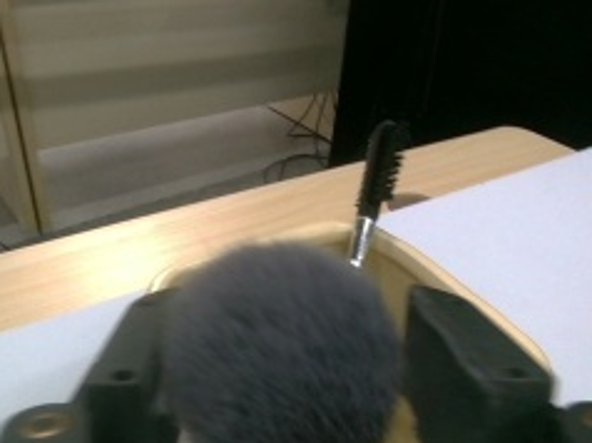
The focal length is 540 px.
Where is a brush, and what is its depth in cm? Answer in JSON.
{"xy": [277, 332], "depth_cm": 6.5}
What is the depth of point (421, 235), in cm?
37.0
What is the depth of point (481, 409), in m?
0.072
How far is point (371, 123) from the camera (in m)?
1.400
